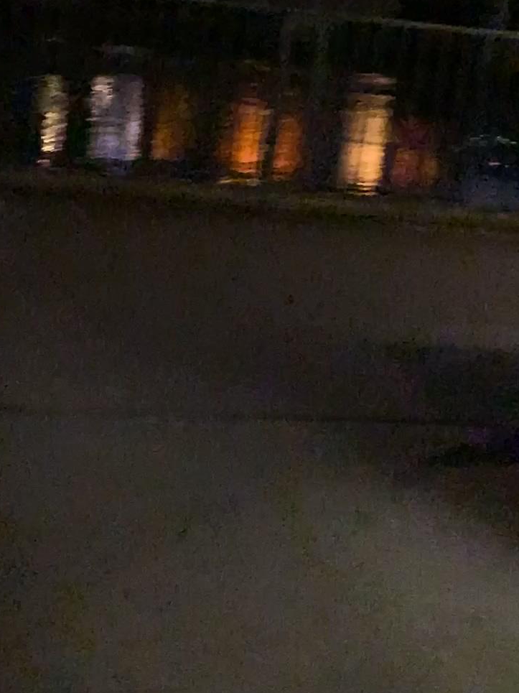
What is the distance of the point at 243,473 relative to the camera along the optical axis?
3111mm

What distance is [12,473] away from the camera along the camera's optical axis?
2943 millimetres

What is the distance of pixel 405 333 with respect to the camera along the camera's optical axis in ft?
14.5

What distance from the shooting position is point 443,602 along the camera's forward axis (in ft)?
8.51

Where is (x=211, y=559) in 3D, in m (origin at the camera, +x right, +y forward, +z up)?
(-0.11, 2.66, -0.48)

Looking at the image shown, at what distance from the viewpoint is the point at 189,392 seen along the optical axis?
3.60 metres

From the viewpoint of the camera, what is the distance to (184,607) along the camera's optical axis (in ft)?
8.07

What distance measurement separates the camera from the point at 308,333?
4.30 m

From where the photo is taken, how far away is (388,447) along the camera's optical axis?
11.2 ft

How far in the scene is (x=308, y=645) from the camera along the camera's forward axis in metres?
2.38
